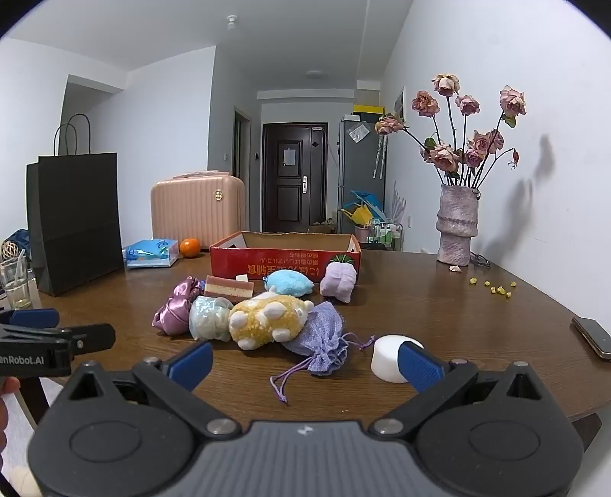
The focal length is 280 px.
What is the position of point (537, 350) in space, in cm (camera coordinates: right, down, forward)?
(35.3, 11.3, 31.8)

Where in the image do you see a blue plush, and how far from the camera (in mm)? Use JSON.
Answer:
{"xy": [288, 282], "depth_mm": 503}

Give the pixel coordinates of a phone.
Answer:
[594,337]

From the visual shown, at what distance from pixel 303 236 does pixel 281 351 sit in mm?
491

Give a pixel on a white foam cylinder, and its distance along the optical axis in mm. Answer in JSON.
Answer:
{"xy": [388, 361], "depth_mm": 283}

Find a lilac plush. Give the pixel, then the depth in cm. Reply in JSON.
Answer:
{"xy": [339, 281], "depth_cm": 47.9}

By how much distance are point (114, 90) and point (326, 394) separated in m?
4.12

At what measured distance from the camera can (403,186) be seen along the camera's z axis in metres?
2.26

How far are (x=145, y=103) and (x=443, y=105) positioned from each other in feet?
10.65

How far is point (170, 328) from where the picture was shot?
35.4cm

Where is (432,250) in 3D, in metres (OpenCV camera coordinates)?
(0.742, -0.153, 1.560)

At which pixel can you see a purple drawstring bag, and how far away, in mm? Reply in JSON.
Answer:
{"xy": [320, 340], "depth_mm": 313}

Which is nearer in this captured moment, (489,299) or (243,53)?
(489,299)

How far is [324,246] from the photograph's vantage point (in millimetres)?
794

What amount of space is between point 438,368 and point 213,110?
11.108 feet

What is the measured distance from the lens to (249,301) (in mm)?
347

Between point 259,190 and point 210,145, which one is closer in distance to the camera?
point 210,145

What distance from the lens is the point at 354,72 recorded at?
3194mm

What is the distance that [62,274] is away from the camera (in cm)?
47.9

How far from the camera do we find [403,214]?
2.27 metres

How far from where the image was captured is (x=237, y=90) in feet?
10.59

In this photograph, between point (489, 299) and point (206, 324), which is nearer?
point (206, 324)
